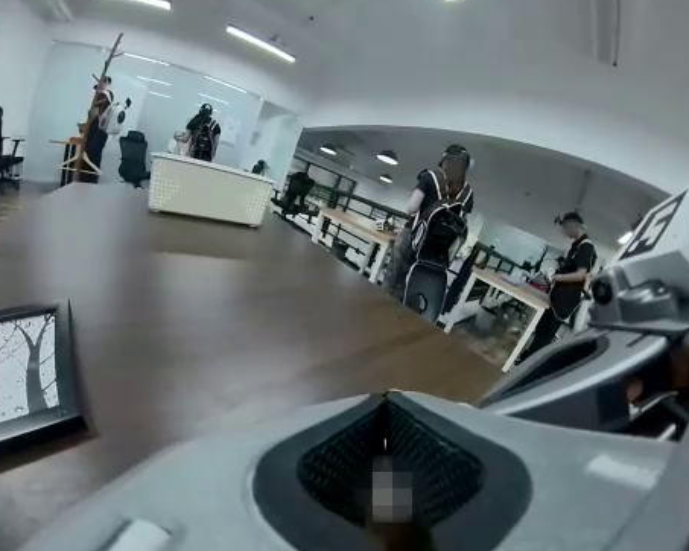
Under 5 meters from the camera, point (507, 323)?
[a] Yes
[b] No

a

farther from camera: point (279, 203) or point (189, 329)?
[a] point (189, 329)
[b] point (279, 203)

b

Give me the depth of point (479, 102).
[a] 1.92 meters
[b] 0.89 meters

a

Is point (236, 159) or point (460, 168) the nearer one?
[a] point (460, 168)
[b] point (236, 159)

a

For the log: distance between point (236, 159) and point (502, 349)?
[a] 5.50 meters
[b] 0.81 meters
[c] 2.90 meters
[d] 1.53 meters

a

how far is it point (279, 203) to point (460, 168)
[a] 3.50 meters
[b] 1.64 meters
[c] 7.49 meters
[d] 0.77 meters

a

